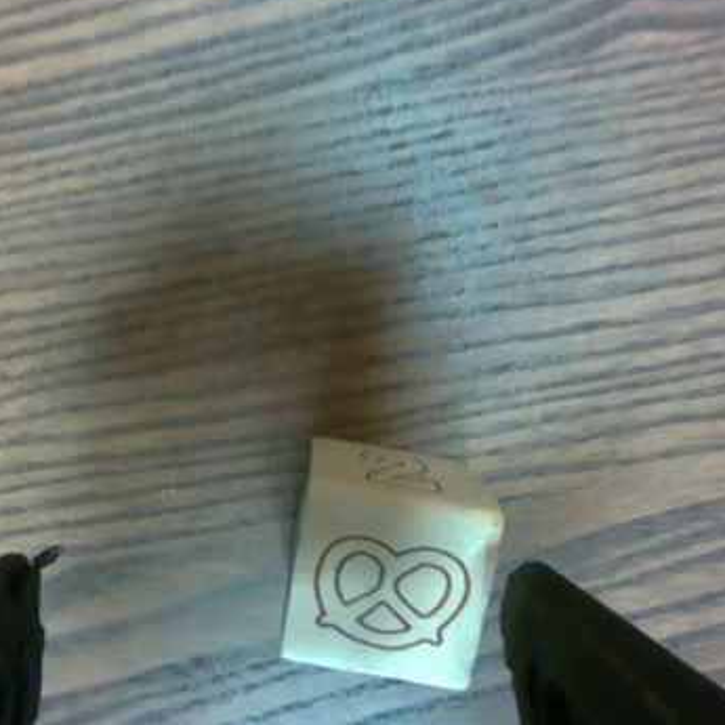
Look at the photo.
does the tool need to go right to center on the white-faced cube seen at (402, 513)
Answer yes or no.
Yes.
depth of the white-faced cube seen at (402, 513)
In inches, please.
Approximately 4.0 inches.
